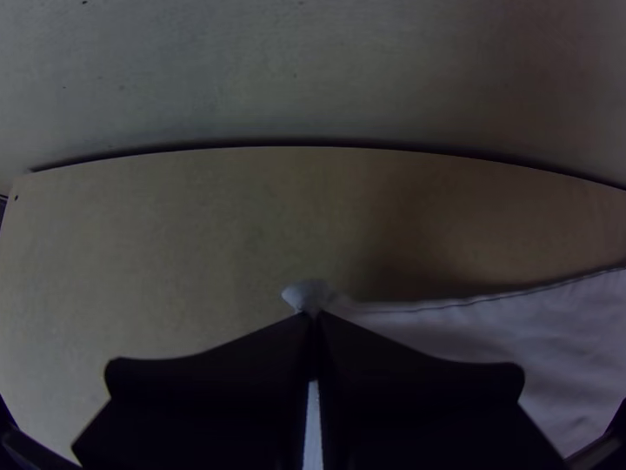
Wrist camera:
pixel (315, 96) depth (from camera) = 185 millimetres
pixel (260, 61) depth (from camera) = 155 millimetres
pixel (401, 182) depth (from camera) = 205 millimetres
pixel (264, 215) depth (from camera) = 197 millimetres
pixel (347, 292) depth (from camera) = 183 millimetres
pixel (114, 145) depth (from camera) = 221 millimetres
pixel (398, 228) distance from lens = 196 millimetres
